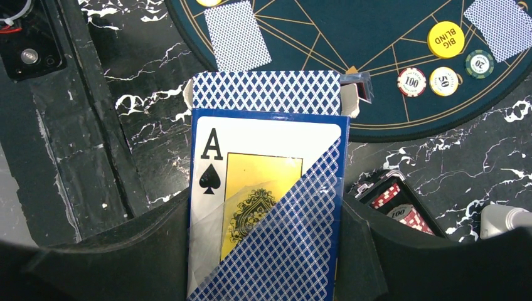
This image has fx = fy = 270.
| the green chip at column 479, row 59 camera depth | 37.3 cm |
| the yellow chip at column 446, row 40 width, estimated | 5.1 cm |
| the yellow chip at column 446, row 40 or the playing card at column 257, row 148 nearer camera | The playing card |
